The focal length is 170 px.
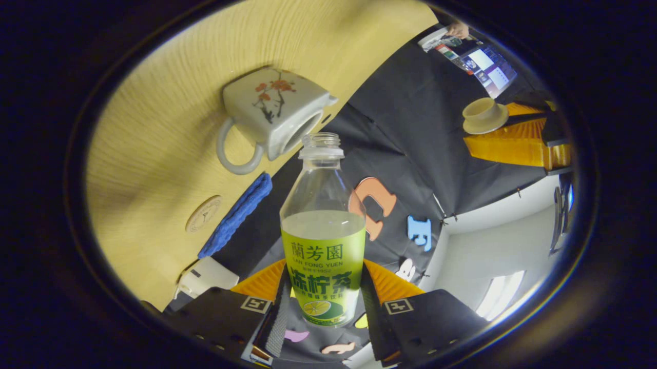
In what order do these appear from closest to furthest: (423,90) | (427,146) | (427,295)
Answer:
(427,295) → (423,90) → (427,146)

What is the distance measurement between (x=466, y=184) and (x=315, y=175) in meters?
1.264

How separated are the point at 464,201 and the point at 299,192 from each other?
1473 mm

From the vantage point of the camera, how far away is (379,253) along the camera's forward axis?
0.840 metres

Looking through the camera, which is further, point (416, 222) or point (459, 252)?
point (459, 252)

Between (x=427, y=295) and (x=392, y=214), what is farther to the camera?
(x=392, y=214)

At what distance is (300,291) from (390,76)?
3.090ft

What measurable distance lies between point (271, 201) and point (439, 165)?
1006 millimetres

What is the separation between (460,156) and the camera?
0.743 meters

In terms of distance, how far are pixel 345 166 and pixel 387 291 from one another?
75.9 cm

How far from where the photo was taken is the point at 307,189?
0.341ft

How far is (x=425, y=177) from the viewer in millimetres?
1054

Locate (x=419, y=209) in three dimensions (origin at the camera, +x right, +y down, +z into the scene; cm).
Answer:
(66.3, 18.2, 108.8)

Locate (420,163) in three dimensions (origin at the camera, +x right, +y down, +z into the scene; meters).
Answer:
(0.605, -0.189, 0.969)

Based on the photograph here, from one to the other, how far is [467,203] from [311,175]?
1.507m

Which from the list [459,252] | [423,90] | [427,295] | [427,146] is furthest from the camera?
[459,252]

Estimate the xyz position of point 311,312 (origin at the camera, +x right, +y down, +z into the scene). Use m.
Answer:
(-0.015, 0.115, 0.097)

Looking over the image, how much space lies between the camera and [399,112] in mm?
731

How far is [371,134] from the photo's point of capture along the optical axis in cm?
90.3

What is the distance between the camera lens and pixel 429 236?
3.750ft

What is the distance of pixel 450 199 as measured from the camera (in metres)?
1.099

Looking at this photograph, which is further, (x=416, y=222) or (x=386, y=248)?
(x=416, y=222)

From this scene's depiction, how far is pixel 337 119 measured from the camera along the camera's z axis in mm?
838
